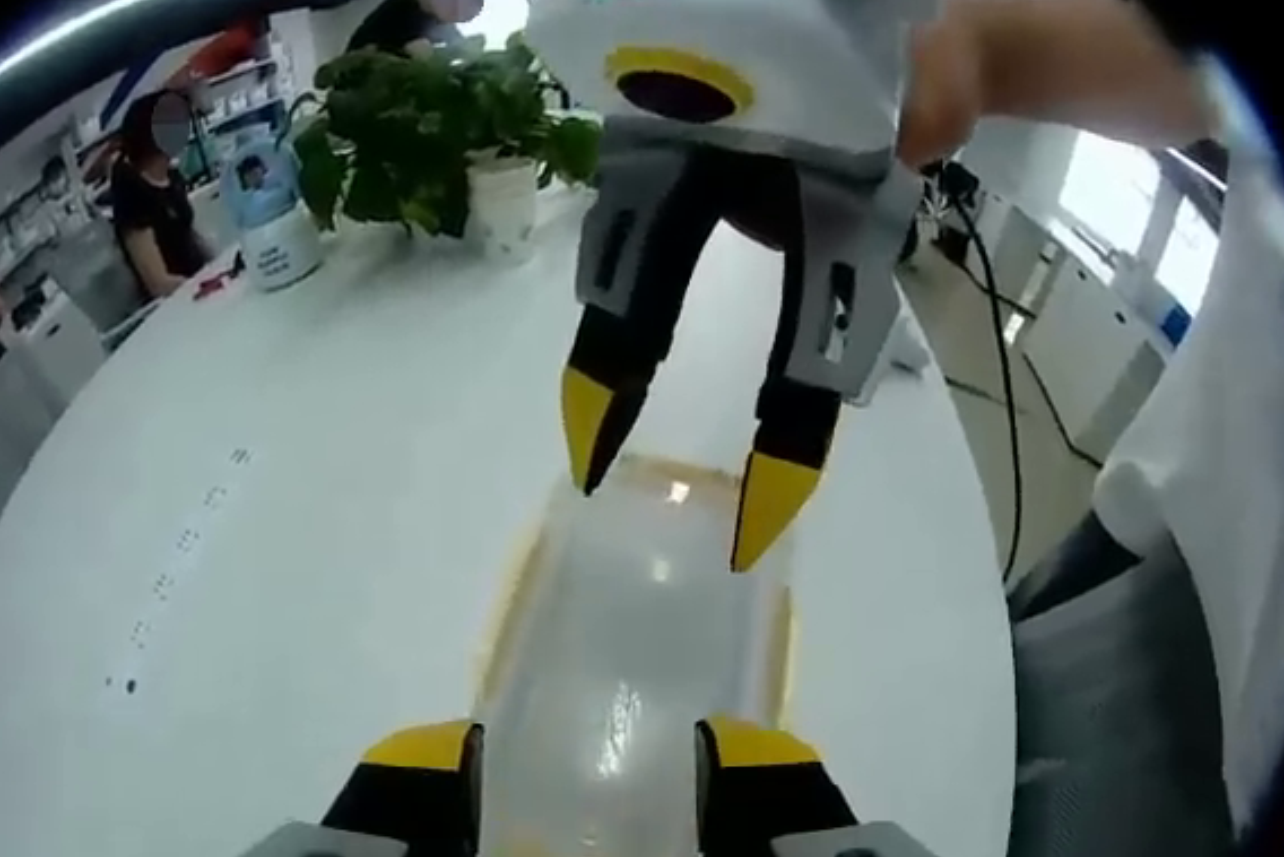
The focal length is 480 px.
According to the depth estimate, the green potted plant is 33.6 centimetres from the camera.
